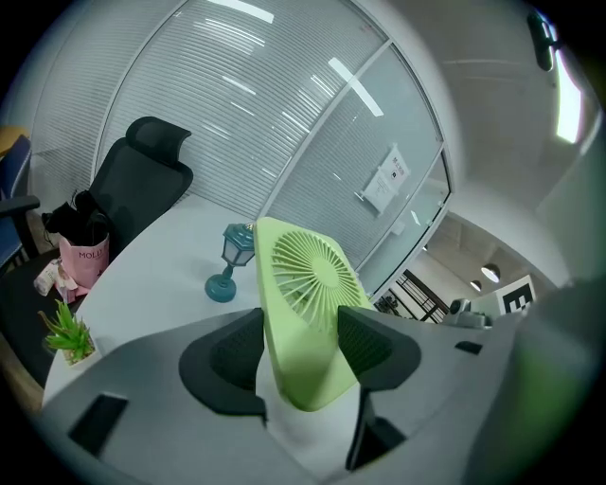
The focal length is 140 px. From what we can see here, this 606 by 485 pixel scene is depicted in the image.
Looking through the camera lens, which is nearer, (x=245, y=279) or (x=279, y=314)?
(x=279, y=314)

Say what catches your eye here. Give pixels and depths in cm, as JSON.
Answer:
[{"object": "fan", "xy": [303, 294], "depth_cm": 10.1}]

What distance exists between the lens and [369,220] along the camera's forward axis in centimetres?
112.9

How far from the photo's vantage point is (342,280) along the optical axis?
0.407 ft

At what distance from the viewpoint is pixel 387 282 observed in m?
1.852

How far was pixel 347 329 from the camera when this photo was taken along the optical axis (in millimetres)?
82

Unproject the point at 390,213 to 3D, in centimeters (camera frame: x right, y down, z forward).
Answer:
(81.1, -24.2, 117.3)

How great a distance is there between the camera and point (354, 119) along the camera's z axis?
0.685 metres

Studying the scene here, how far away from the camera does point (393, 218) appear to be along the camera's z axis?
1.219m

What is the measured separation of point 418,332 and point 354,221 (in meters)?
1.114

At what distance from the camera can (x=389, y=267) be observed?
1838 millimetres

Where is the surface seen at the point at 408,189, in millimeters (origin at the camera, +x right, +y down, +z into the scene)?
(987, -464, 1102)

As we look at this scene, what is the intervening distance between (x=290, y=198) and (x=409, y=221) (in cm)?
164.2

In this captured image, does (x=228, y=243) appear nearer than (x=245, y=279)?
Yes

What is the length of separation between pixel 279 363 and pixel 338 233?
1.069m

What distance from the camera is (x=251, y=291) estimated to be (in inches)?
14.25

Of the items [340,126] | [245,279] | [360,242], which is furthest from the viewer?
[360,242]

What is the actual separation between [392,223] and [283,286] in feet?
4.786
